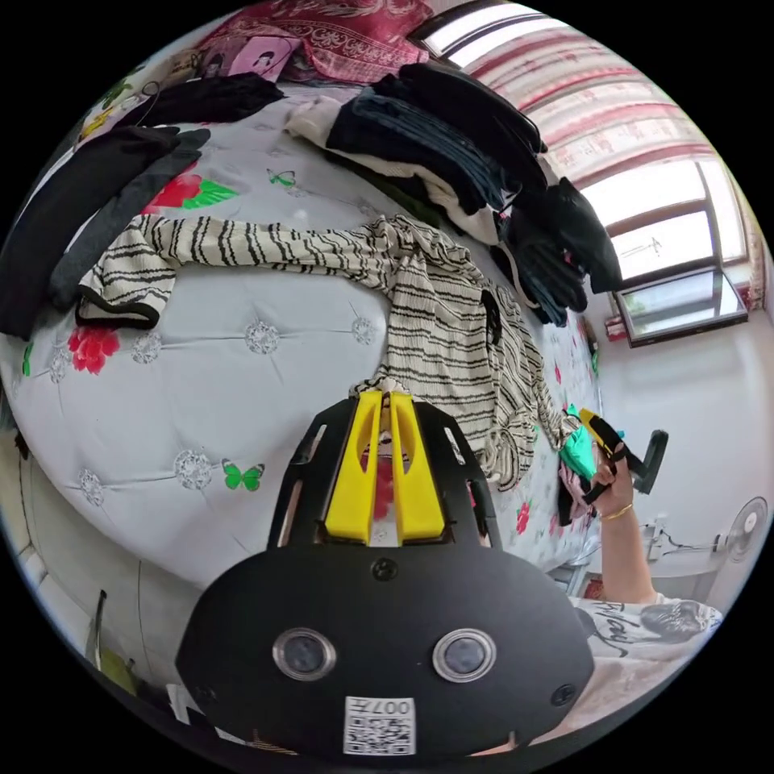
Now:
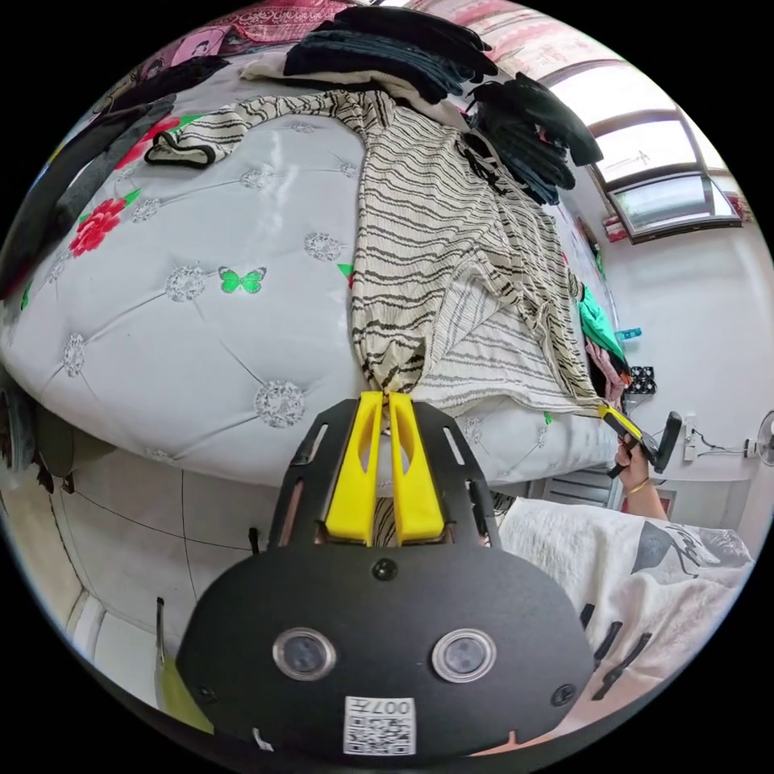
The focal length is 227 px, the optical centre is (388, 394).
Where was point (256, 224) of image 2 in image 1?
[259, 414]
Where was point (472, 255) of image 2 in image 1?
hidden
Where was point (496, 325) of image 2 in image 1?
hidden
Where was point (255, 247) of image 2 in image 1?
[257, 443]
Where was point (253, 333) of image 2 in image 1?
[255, 527]
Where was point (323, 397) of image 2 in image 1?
hidden
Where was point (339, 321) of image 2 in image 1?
hidden
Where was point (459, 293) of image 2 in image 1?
hidden
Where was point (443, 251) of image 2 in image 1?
hidden
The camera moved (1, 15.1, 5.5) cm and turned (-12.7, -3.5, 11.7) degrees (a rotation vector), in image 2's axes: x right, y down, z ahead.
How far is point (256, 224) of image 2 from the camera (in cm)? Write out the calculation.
Match in image 1: (259, 414)
Lens distortion: too large to triangulate
Estimated depth: about 15.1 cm
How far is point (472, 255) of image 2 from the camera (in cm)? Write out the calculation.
Match in image 1: hidden, so can't triangulate
Estimated depth: about 27.1 cm
